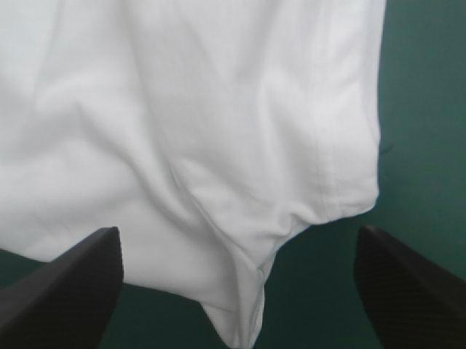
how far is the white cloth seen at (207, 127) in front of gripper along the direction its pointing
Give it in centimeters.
5.3 cm

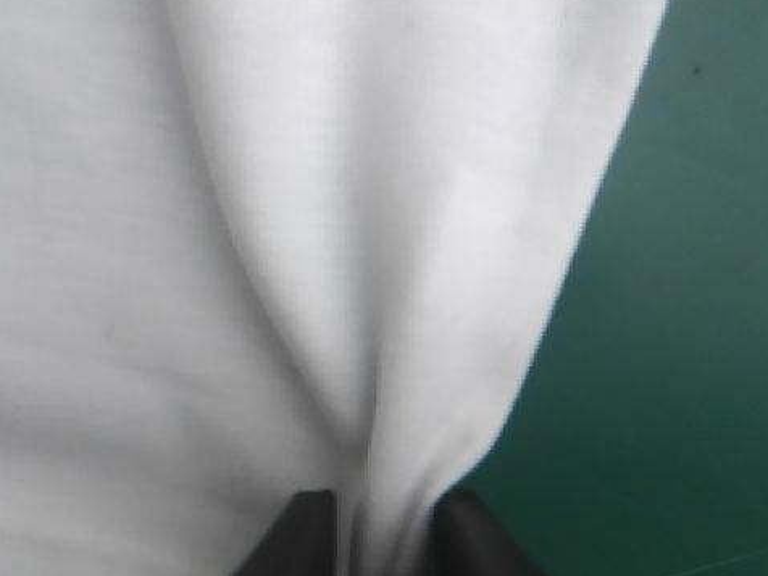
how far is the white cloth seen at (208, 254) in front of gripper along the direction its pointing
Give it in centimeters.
2.5 cm

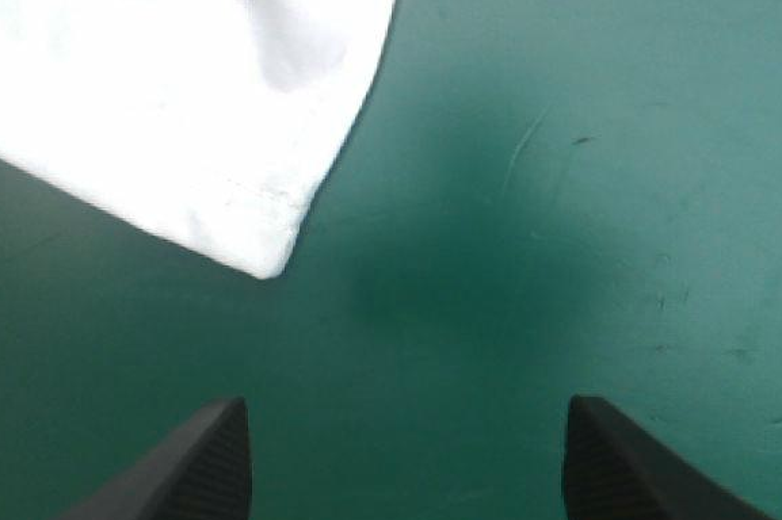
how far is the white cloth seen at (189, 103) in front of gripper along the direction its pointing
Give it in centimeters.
7.8 cm

